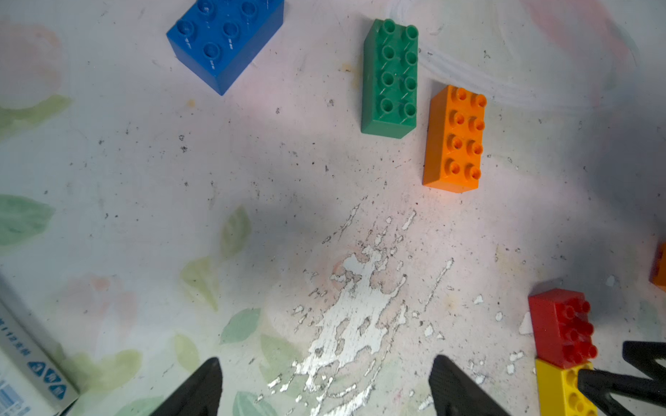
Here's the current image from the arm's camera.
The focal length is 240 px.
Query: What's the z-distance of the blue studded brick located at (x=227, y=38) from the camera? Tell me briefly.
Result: Somewhere near 5.4 in.
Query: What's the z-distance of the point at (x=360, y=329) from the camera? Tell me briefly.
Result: Somewhere near 6.4 in.
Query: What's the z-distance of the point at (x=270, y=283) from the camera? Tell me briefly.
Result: Somewhere near 6.0 in.
